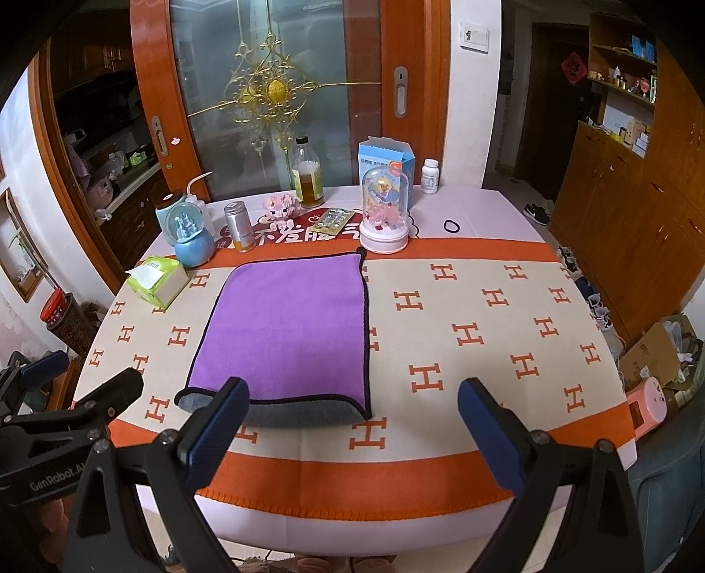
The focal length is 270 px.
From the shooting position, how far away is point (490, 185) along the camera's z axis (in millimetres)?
2502

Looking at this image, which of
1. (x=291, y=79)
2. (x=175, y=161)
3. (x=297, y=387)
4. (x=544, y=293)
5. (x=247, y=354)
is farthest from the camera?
(x=175, y=161)

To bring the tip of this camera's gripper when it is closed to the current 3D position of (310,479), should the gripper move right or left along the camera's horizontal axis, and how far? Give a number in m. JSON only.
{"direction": "left", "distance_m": 0.055}

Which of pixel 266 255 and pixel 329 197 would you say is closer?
pixel 266 255

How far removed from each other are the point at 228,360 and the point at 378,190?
39.8 centimetres

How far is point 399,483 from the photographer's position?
0.909 feet

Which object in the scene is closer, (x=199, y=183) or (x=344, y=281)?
(x=344, y=281)

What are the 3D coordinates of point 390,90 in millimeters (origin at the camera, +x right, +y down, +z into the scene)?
(103, -599, 579)

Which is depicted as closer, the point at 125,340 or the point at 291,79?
the point at 125,340

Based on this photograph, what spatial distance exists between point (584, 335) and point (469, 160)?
0.628 m

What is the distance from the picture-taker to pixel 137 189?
1197 mm

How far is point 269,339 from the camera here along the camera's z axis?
16.59 inches

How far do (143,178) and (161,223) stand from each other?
4.144ft

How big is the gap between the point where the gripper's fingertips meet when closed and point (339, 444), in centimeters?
23.9

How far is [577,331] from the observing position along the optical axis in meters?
0.399

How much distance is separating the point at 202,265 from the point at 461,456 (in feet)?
2.103

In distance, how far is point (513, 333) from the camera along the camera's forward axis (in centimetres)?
41.3

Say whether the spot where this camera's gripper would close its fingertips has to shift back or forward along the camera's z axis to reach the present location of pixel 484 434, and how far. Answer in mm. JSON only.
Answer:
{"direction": "back", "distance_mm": 42}

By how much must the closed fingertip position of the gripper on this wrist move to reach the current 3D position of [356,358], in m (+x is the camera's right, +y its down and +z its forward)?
(0.003, 0.046, 0.268)

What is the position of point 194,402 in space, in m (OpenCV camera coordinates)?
(-0.234, 0.146, 0.325)

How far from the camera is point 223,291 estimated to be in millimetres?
497

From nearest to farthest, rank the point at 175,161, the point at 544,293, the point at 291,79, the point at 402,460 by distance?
the point at 402,460, the point at 544,293, the point at 291,79, the point at 175,161

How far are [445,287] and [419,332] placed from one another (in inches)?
4.72

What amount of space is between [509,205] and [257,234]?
0.753 meters

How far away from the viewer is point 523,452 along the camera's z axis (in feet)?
0.211

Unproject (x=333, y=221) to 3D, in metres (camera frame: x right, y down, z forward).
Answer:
(-0.049, -0.200, 0.640)

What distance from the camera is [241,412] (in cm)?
10.7
